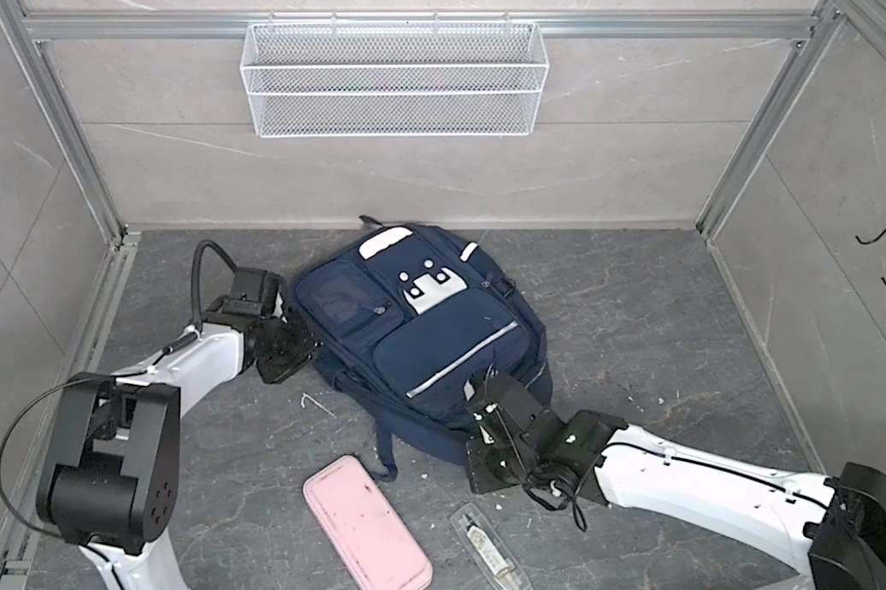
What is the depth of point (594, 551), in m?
0.848
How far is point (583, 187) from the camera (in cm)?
121.2
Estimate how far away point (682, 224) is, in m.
1.277
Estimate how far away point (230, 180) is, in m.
1.192
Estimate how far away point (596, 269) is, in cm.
117.3
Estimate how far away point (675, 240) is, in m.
1.231
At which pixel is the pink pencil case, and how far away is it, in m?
(386, 561), 0.810 m
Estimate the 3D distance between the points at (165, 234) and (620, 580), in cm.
97.8
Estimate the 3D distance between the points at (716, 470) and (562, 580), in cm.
38.8
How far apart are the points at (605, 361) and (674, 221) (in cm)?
41.5
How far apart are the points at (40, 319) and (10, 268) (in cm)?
11.7
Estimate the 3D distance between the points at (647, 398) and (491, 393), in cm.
45.7
